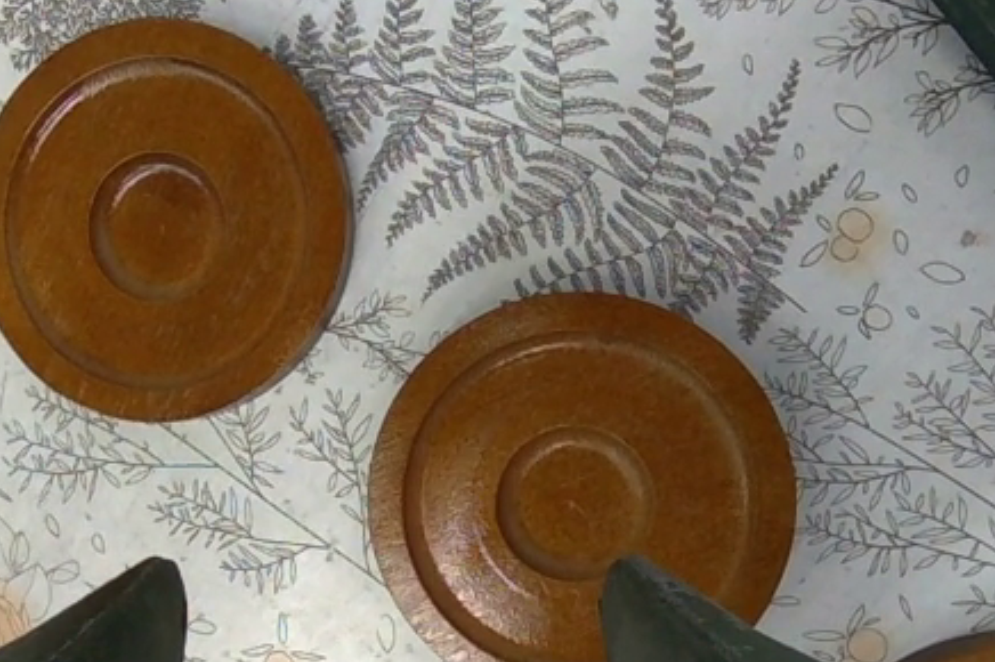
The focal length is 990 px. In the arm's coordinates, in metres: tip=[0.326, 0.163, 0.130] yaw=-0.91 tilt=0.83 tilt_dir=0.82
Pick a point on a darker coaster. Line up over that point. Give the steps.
Darker coaster: at (578, 450)
Going straight down, the gripper lands at: (474, 497)
Gap right in the image: about 0.028 m
Gap up in the image: about 0.013 m
Image right, in the arm's axes = (cos(yaw), sin(yaw)) = (cos(-0.91), sin(-0.91)) = (0.614, -0.790)
Image up, in the arm's axes = (-sin(yaw), cos(yaw)) = (0.790, 0.614)
Move = gap right * image right + gap up * image up = 0.028 * (0.614, -0.790) + 0.013 * (0.790, 0.614) = (0.027, -0.014) m
Goal = tip + move = (0.326, 0.163) + (0.027, -0.014) = (0.353, 0.149) m
Distance to move = sqrt(0.027^2 + (-0.014)^2) = 0.030 m
Lined up to begin with (within 0.02 m)? 0.030 >= 0.02, so no
